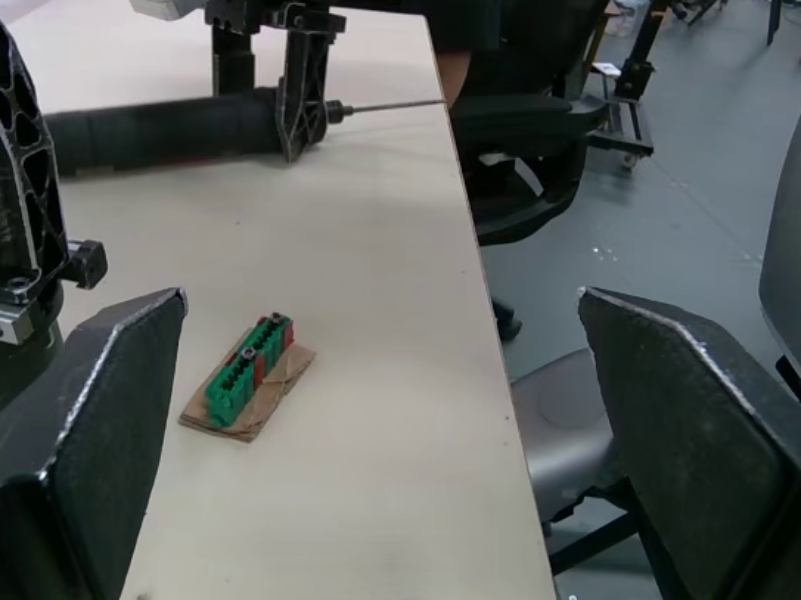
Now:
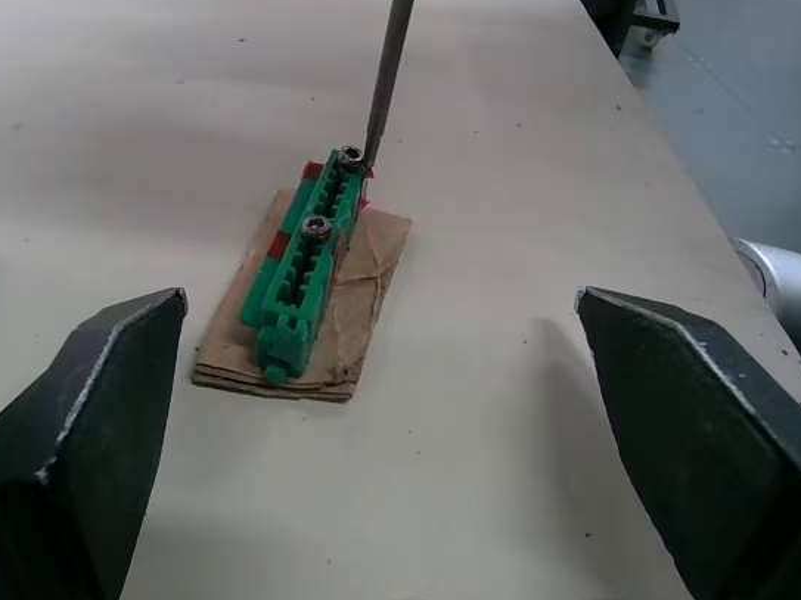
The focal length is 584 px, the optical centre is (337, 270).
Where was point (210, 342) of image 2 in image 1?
[190, 404]
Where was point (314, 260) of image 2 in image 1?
[244, 369]
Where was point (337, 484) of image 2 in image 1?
[243, 478]
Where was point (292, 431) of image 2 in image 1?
[226, 453]
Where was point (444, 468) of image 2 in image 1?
[297, 473]
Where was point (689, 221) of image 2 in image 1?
[473, 349]
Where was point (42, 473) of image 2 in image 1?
on the gripper
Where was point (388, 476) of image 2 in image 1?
[269, 476]
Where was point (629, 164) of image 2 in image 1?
[449, 313]
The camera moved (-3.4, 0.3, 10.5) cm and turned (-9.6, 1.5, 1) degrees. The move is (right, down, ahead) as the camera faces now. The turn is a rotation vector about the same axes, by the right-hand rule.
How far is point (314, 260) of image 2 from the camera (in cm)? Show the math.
Match in image 1: (244, 369)
Lens distortion: small
Corrected for the turn = (244, 369) rotated by (9.6, -1.5, -1) degrees = (231, 272)
Parallax in x = 231 - 314 = -83 px
Pixels from centre = 231 - 337 = -106 px
Depth = (focal length * move right - pixels from centre * move ahead) / parallax = (584 * (-3.4) - (-106) * 10.5) / (-83) = (-1985.6 - (-1113)) / (-83) = -872.6 / (-83) = 10.5 cm
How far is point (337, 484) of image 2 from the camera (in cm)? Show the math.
Match in image 1: (243, 478)
Lens distortion: small
Corrected for the turn = (243, 478) rotated by (9.6, -1.5, -1) degrees = (234, 375)
Parallax in y = 375 - 484 = -109 px
Pixels from centre = 375 - 270 = 105 px
Depth = (focal length * move down - pixels from centre * move ahead) / parallax = (584 * 0.3 - 105 * 10.5) / (-109) = (175.2 - 1102.5) / (-109) = -927.3 / (-109) = 8.5 cm
